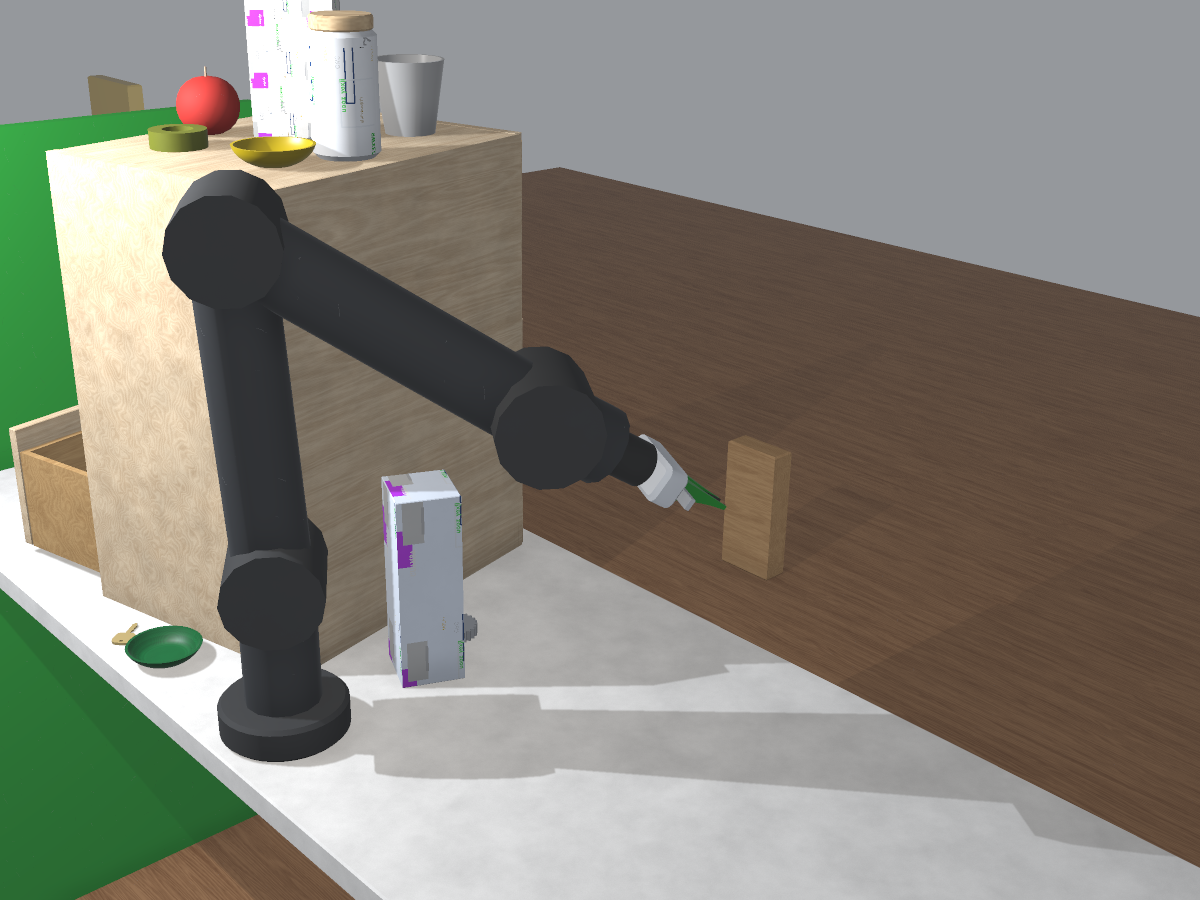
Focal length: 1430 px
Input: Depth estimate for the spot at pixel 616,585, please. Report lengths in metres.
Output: Approx. 1.70 meters
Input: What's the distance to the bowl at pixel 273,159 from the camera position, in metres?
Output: Approx. 1.38 meters
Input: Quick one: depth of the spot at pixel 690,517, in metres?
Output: Approx. 3.64 meters
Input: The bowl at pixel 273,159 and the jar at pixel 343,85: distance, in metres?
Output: Approx. 0.10 meters
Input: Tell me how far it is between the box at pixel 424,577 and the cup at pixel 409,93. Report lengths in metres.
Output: Approx. 0.53 meters
